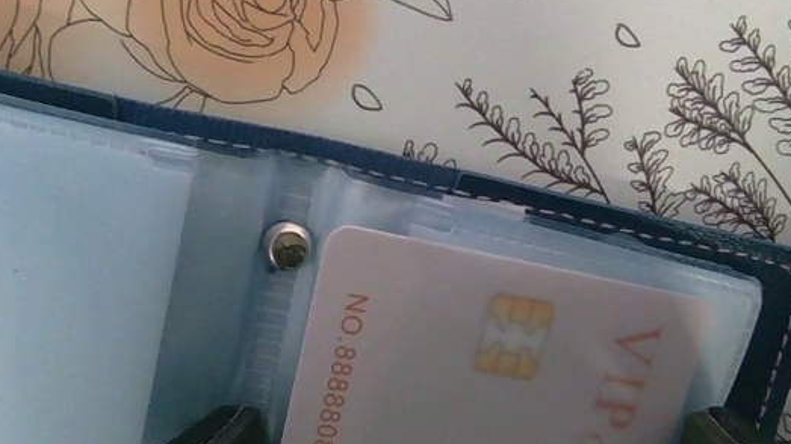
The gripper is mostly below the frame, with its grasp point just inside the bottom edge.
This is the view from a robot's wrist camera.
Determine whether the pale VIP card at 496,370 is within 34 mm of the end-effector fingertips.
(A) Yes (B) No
A

